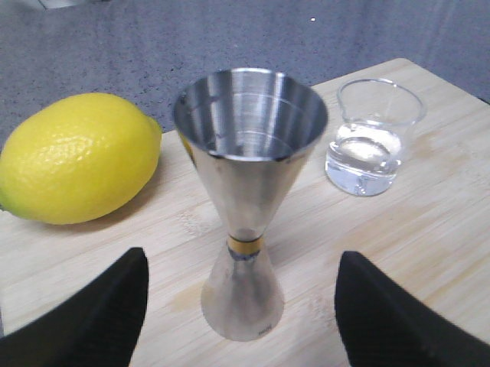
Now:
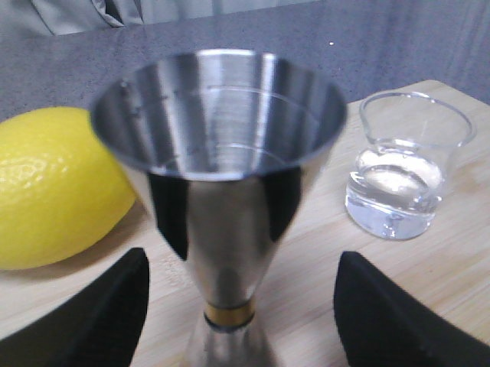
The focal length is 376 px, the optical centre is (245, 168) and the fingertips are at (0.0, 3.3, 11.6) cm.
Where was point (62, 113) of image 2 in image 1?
[98, 100]
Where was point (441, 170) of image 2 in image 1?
[401, 140]
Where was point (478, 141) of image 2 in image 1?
[435, 115]
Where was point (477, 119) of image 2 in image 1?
[436, 95]
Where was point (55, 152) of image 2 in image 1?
[98, 132]
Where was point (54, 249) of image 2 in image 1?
[99, 207]
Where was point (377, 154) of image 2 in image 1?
[350, 130]
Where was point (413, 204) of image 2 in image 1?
[378, 168]
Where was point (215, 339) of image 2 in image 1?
[236, 263]
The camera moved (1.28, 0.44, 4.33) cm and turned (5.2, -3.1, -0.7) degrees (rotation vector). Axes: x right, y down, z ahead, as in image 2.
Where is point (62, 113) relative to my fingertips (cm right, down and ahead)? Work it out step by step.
In image 1: (98, 100)
Lens distortion: small
Corrected for the turn = (98, 100) rotated by (-5.2, 3.1, 0.7) degrees = (123, 134)
Parallax in x = 123 - 62 = 61 px
Pixels from centre = 123 - 245 = -122 px
Depth = (focal length × move right - pixels from centre × move ahead) / parallax = (376 × 1.28 - (-122) × 4.33) / 61 = (481.28 - (-528.26)) / 61 = 1009.54 / 61 = 16.5 cm
Right of the camera = (x - centre x) × depth / focal length = (62 - 245) × 16.5 / 376 = -8.0 cm
Down from the camera = (y - centre y) × depth / focal length = (113 - 168) × 16.5 / 376 = -2.4 cm
From the fingertips = (right, down, depth) - fingertips = (-8.0, -2.4, 16.5) - (0.0, 3.3, 11.6) = (-8.0, -5.7, 4.9) cm
If I closed now, would that point be between the fingertips? no
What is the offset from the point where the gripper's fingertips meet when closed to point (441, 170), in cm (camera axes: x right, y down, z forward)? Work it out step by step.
In image 1: (401, 140)
Lens distortion: small
Corrected for the turn = (401, 140) rotated by (-5.2, 3.1, 0.7) degrees = (425, 176)
Parallax in x = 425 - 441 = -16 px
Pixels from centre = 425 - 245 = 180 px
Depth = (focal length × move right - pixels from centre × move ahead) / parallax = (376 × 1.28 - 180 × 4.33) / (-16) = (481.28 - 779.4) / (-16) = -298.12 / (-16) = 18.6 cm
Right of the camera = (x - centre x) × depth / focal length = (441 - 245) × 18.6 / 376 = 9.7 cm
Down from the camera = (y - centre y) × depth / focal length = (170 - 168) × 18.6 / 376 = 0.1 cm
From the fingertips = (right, down, depth) - fingertips = (9.7, 0.1, 18.6) - (0.0, 3.3, 11.6) = (9.7, -3.2, 7.0) cm
If I closed now, would that point be between the fingertips? no
